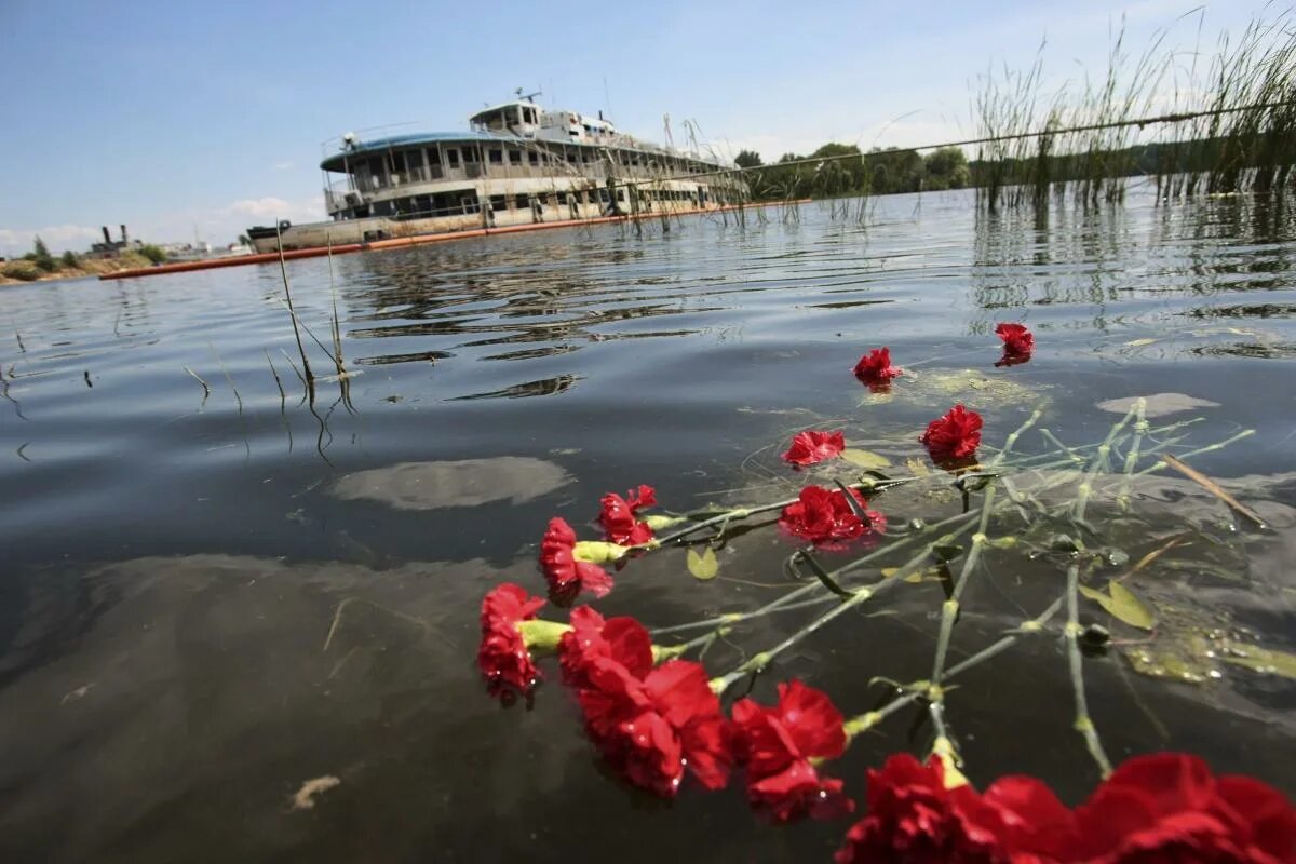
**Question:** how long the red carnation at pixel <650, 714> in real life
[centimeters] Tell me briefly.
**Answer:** It measures roughly 11 cm.

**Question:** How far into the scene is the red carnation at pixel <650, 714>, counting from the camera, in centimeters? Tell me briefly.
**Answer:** About 40 cm from the camera.

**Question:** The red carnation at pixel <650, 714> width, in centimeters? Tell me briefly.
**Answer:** It's about 7 cm across.

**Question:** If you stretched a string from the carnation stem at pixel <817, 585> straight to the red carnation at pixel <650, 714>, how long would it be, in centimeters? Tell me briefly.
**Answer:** About 13 cm apart.

